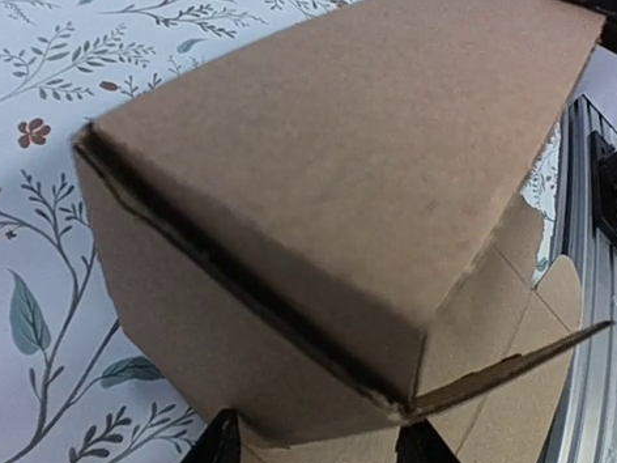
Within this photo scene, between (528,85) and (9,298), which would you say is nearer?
(528,85)

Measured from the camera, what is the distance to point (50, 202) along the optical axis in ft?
0.53

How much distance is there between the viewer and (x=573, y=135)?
45.9 cm

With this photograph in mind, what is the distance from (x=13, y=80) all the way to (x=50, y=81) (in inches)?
0.76

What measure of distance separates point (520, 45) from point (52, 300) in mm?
165

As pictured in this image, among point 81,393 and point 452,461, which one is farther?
point 81,393

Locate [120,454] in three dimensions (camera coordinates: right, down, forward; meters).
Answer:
(-0.064, 0.077, 0.131)

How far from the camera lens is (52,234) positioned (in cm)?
15.6

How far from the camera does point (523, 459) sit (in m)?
0.20

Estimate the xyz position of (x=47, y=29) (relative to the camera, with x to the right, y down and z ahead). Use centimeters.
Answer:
(-14.5, -10.9, 19.9)

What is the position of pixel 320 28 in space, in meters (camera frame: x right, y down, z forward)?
(0.002, -0.040, 0.081)

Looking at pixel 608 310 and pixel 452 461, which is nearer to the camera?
pixel 452 461

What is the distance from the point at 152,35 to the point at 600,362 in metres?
0.37

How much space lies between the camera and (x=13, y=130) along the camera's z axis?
6.55 inches

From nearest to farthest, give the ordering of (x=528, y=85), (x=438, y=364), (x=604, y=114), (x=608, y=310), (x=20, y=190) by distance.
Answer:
(x=528, y=85) < (x=20, y=190) < (x=438, y=364) < (x=608, y=310) < (x=604, y=114)

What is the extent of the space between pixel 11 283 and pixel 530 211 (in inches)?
13.10

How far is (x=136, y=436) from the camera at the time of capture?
13.7cm

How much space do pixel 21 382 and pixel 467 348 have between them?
204 millimetres

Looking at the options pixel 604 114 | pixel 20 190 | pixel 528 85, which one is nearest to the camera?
pixel 528 85

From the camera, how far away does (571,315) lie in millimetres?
278

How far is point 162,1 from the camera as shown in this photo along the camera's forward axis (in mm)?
249

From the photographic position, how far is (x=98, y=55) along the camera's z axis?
8.16 inches
